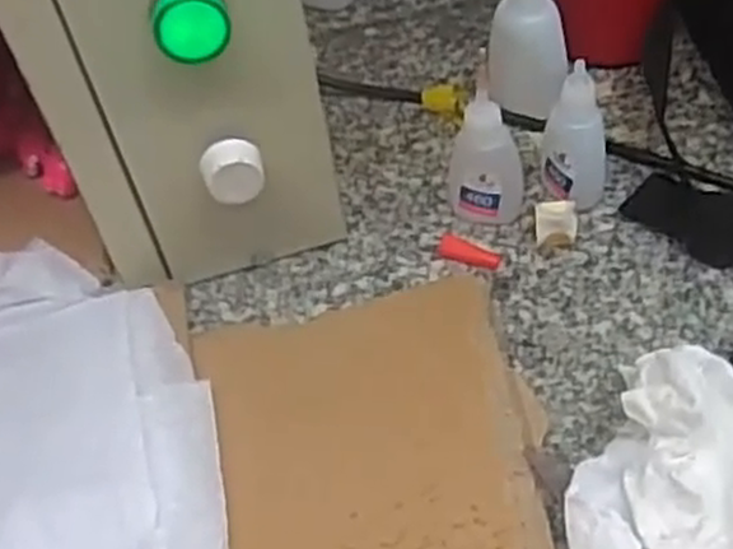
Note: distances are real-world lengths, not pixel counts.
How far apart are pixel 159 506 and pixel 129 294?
0.382ft

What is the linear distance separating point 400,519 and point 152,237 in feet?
0.568

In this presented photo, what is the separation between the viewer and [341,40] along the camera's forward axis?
1.955 feet

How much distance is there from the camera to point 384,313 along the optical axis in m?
0.439

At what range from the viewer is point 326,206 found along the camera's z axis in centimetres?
45.1

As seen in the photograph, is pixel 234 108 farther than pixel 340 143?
No

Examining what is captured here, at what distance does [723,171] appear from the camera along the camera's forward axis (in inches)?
18.95

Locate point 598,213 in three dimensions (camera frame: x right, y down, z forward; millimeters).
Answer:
(113, -30, 471)

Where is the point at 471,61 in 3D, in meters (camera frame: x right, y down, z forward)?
(0.061, -0.122, 0.565)

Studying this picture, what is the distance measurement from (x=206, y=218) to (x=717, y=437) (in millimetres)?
236

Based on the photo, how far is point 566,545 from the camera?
35.0cm

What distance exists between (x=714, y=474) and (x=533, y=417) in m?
0.072

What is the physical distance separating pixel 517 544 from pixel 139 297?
20.1 cm

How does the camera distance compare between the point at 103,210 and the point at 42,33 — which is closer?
the point at 42,33

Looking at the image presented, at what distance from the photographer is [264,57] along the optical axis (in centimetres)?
39.1

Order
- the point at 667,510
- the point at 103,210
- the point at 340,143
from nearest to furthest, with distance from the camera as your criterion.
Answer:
the point at 667,510, the point at 103,210, the point at 340,143

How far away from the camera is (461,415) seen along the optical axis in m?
0.392

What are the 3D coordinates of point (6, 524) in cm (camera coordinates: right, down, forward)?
(-13.6, 9.5, 37.0)

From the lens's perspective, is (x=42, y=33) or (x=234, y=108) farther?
(x=234, y=108)

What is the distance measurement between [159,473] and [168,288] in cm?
10.4

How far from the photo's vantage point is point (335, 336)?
1.422 feet

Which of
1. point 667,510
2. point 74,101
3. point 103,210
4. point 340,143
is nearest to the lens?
point 667,510

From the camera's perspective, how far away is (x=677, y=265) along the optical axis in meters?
0.444
